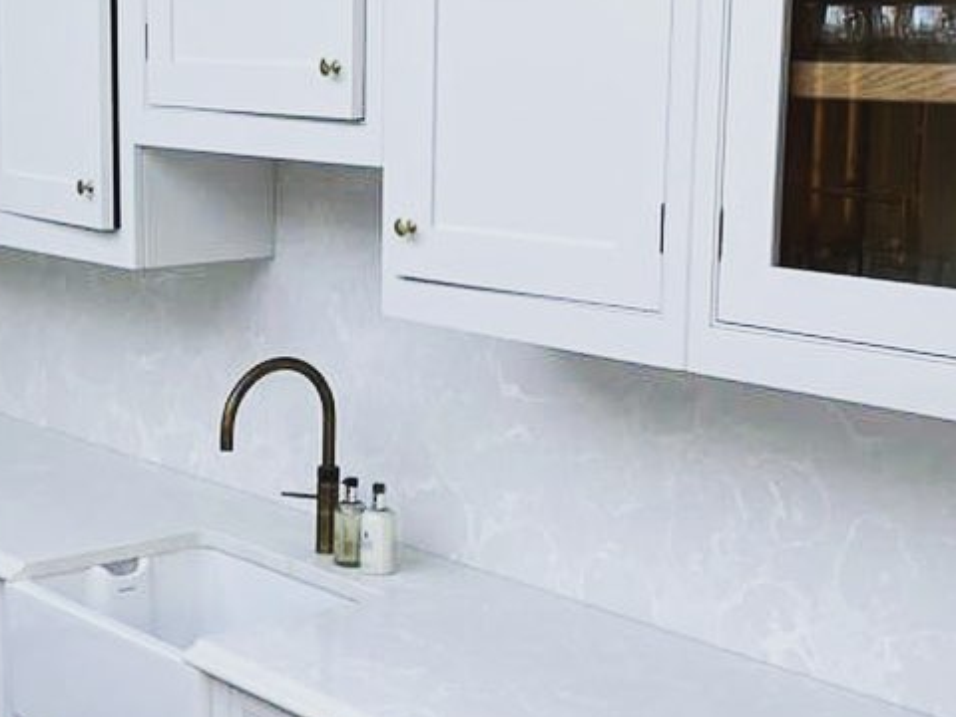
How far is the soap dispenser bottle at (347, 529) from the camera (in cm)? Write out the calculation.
Opposite edges: (351, 477), (346, 569)
Physical span ~ 14.8 cm
Span in the image = sqrt((351 - 346)**2 + (569 - 477)**2) = 92 px
Focal length ~ 1880 px
Distance = focal length * physical span / span in the image = 1880 * 14.8 / 92 = 302.4 cm
